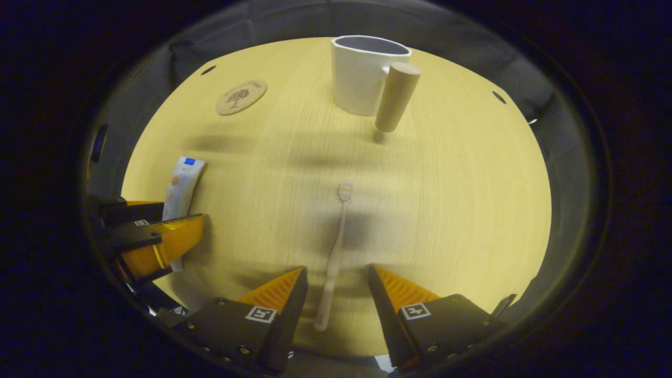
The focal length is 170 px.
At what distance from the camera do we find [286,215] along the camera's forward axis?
0.513 ft

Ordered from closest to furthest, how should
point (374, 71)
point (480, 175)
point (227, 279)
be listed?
point (374, 71), point (227, 279), point (480, 175)

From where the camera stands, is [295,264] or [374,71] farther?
[295,264]

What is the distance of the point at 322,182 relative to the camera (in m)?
0.164

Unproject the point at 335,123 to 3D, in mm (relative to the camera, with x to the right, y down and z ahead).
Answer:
(-2, -91, 180)

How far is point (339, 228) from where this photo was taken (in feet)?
0.502

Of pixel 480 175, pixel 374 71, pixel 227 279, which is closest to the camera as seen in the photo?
pixel 374 71

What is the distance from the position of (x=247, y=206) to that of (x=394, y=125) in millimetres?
173

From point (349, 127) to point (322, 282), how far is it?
188 mm

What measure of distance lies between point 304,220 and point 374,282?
0.294ft

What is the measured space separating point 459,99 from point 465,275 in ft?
1.063

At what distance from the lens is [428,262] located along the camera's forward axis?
145mm

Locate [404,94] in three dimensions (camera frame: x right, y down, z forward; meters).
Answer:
(0.051, -0.084, 0.099)

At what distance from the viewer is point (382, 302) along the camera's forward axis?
8.9cm

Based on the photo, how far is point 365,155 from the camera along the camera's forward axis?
0.560 ft

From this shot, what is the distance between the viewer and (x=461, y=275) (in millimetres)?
139

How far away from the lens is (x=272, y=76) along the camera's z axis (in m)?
0.206

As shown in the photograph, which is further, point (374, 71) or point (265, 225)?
point (265, 225)

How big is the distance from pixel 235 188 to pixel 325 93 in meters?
0.180

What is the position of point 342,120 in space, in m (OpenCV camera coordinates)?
(0.006, -0.097, 0.181)

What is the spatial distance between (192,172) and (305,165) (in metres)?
0.144

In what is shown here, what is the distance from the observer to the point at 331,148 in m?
0.172
